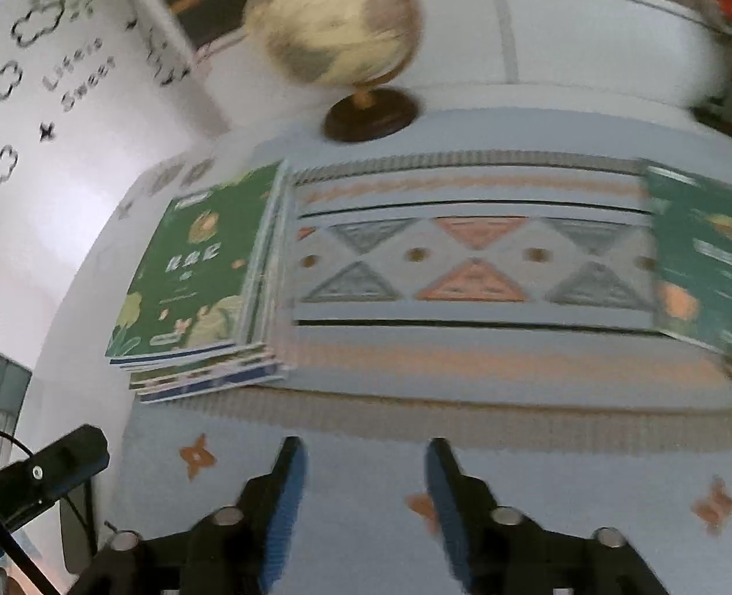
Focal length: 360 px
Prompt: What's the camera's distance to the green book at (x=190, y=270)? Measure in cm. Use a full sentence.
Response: Relative to the camera, the green book at (x=190, y=270) sits at a depth of 30.7 cm.

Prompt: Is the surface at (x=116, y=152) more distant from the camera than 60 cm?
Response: yes

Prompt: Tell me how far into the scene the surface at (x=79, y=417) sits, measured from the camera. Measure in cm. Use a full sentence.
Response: In this image, the depth of the surface at (x=79, y=417) is roughly 33.0 cm.

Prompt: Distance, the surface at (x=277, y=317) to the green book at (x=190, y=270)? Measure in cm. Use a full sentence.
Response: The distance of the surface at (x=277, y=317) from the green book at (x=190, y=270) is about 11.1 cm.

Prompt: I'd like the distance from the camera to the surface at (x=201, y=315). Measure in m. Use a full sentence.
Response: The z-distance from the camera to the surface at (x=201, y=315) is 0.267 m.

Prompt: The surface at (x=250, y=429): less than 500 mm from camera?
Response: yes

